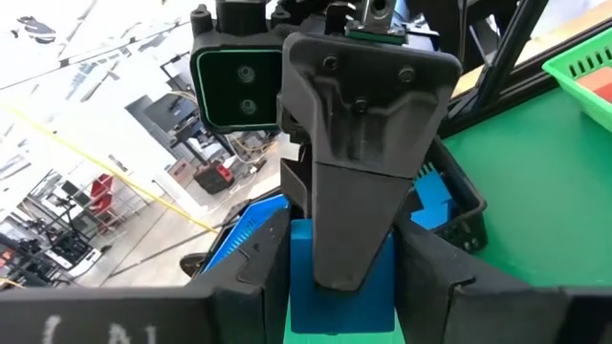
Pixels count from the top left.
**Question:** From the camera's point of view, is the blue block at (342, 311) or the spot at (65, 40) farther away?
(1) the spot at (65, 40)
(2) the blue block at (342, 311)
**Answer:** 1

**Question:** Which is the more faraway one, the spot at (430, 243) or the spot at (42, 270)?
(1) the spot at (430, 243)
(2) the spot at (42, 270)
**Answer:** 2

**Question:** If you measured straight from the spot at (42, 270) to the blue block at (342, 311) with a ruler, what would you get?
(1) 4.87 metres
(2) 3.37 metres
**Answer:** 1

